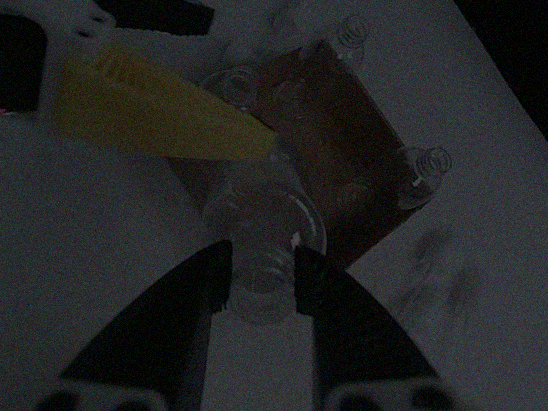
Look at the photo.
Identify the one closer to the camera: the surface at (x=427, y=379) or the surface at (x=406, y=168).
The surface at (x=427, y=379)
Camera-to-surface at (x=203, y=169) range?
31.3 centimetres
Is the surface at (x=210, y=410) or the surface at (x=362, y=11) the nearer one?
The surface at (x=210, y=410)
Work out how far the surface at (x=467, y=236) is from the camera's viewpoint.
42.7 centimetres
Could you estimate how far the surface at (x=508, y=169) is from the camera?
47.6 centimetres
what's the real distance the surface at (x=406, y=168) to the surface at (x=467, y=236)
17.1 centimetres
